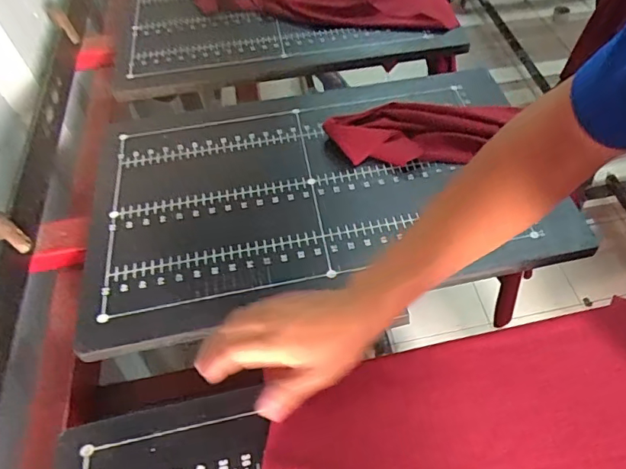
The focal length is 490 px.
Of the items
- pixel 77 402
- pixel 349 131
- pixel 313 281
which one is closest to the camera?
pixel 313 281

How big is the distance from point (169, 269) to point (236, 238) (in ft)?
0.28

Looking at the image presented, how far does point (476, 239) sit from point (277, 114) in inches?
17.99

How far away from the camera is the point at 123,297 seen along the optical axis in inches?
23.14

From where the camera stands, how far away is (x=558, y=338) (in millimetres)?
459

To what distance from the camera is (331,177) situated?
0.68m

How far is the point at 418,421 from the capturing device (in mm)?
429

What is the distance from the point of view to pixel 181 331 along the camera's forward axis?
1.778 feet

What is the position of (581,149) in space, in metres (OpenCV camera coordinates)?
(0.216, -0.069, 0.375)

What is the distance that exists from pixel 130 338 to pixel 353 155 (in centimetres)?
36.6

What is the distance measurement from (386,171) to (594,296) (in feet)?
4.02

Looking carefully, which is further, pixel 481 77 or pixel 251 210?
pixel 481 77

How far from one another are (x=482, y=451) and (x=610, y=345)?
178 millimetres

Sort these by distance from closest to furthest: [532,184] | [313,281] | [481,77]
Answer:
[532,184] < [313,281] < [481,77]

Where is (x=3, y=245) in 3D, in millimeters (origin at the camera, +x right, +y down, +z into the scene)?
(-337, 18, 613)

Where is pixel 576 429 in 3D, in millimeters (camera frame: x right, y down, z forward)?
(241, 177, 397)

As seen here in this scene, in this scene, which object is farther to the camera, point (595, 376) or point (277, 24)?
point (277, 24)

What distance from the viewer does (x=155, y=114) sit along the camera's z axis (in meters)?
0.92

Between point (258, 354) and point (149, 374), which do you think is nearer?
point (258, 354)

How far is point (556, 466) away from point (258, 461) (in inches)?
10.47

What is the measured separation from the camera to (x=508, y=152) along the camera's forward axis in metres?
0.41

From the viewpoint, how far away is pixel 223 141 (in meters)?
0.76

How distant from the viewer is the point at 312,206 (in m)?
0.65
